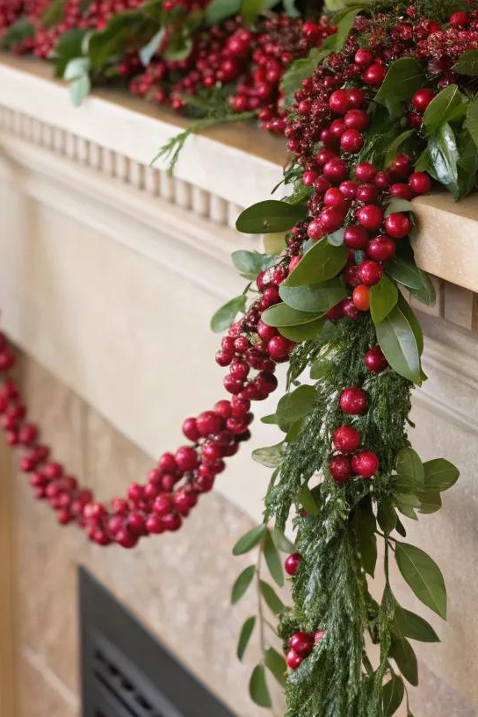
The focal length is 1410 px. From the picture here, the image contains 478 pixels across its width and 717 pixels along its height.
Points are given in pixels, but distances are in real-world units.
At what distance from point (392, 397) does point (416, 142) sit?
14 cm

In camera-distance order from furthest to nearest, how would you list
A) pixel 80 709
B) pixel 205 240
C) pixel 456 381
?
pixel 80 709 > pixel 205 240 > pixel 456 381

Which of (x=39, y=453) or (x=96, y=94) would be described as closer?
(x=96, y=94)

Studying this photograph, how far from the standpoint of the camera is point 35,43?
1416 mm

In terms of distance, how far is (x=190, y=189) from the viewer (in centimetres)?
111

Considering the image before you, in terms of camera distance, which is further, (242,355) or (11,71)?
(11,71)

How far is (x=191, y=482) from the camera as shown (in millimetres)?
1024

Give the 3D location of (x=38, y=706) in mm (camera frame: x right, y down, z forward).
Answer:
(-281, 487, 1953)

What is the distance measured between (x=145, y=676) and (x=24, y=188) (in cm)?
57

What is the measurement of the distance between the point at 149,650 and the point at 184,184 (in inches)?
24.2

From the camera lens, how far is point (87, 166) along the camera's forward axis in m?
1.34

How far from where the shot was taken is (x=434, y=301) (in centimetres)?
74

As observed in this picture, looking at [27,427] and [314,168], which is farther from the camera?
[27,427]

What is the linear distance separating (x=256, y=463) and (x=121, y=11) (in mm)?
397

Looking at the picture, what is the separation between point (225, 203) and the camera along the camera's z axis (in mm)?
1066

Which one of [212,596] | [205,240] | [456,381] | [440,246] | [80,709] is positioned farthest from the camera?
[80,709]

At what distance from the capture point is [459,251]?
0.70 m

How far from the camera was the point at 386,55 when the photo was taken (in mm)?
764

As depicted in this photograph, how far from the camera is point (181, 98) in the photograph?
1075 millimetres

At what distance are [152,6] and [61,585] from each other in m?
0.92

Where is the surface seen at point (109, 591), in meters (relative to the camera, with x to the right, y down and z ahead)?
(-0.15, 0.27, 1.63)

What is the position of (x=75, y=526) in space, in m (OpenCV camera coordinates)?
(-0.20, 0.21, 1.71)

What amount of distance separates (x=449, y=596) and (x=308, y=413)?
200 mm
